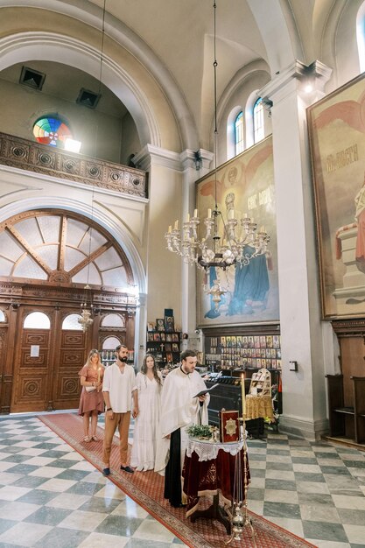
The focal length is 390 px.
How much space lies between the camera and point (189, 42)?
11797mm

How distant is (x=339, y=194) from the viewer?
7.66m

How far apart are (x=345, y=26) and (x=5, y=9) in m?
8.64

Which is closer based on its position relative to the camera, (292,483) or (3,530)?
(3,530)

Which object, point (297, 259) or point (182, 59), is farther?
point (182, 59)

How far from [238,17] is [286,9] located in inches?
86.3

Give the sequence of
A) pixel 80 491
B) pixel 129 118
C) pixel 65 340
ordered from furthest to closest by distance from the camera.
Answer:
pixel 129 118
pixel 65 340
pixel 80 491

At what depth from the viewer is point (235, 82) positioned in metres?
12.0

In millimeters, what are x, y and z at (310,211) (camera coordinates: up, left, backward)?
(1322, -2699, -8133)

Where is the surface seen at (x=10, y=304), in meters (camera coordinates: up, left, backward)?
(-0.79, 4.52, -10.10)

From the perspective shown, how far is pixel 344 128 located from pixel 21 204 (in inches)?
313

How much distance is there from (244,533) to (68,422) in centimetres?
626

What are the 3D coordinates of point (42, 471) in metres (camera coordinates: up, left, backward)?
(-2.70, 1.91, -5.26)

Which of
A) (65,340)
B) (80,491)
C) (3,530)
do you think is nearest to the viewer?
(3,530)

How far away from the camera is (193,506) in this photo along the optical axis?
374cm

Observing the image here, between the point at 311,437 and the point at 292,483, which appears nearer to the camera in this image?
the point at 292,483

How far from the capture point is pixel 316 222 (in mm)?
8031

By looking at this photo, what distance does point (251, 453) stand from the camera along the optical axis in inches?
244

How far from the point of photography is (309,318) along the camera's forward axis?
757cm

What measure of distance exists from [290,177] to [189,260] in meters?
2.98

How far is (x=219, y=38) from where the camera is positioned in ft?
37.0

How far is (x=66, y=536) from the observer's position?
3445 millimetres

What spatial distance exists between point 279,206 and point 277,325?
2.76 metres
